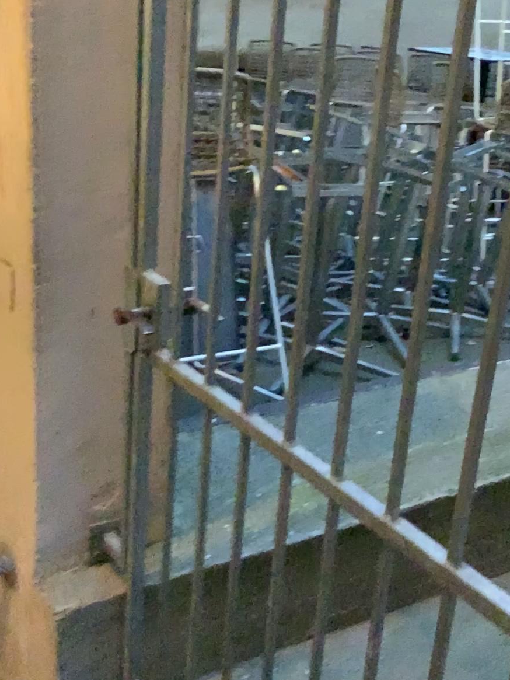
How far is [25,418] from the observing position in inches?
78.4

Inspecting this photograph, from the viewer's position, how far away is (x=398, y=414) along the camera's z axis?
3.92 feet

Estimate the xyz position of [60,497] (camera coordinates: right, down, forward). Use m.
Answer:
(-0.42, 0.34, 2.05)

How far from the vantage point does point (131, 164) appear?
6.29 feet

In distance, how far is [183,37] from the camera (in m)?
1.71

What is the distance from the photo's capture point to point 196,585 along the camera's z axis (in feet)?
7.28

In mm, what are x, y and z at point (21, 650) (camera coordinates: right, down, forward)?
(-547, 729, 2206)

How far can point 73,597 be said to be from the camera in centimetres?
211

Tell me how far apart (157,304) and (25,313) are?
0.26 m

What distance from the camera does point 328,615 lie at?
2255 millimetres

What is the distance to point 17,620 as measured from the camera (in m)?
2.19

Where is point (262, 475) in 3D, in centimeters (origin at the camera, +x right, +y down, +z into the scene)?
(2, 35, 239)

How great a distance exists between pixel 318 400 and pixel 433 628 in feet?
5.99

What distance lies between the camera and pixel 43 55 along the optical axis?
1708 millimetres
